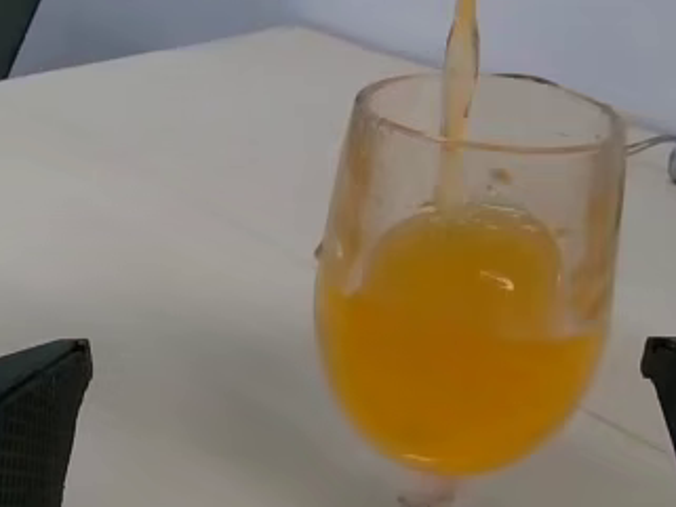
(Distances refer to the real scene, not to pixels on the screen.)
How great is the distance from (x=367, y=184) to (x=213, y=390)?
0.654 ft

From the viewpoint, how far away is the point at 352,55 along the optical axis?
856mm

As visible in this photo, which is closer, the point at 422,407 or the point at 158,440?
the point at 422,407

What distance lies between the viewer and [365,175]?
7.04 inches

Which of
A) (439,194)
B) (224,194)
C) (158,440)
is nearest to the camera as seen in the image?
(439,194)

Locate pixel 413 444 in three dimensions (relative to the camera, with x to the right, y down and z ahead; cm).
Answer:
(1.7, 4.5, 19.1)

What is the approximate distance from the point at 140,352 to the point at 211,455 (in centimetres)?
7.8

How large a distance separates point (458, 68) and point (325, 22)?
75.0cm

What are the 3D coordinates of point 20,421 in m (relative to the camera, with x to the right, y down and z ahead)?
(-0.030, 0.016, 0.077)

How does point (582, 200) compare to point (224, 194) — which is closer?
point (582, 200)

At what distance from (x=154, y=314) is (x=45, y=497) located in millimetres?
326

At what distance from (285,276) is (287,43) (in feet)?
1.63

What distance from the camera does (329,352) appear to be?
196mm

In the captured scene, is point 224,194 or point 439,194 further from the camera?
point 224,194

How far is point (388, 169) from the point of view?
174 mm

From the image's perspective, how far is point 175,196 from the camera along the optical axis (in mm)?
528

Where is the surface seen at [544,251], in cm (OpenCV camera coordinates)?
(4.2, 0.0, 17.1)

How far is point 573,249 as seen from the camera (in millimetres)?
174

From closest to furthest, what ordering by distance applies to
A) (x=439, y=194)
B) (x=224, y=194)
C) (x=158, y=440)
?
(x=439, y=194) < (x=158, y=440) < (x=224, y=194)

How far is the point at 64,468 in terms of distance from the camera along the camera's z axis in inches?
3.55

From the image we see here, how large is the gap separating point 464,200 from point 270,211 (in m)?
0.36

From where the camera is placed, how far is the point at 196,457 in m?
0.32

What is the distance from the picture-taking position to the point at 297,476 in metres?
0.31
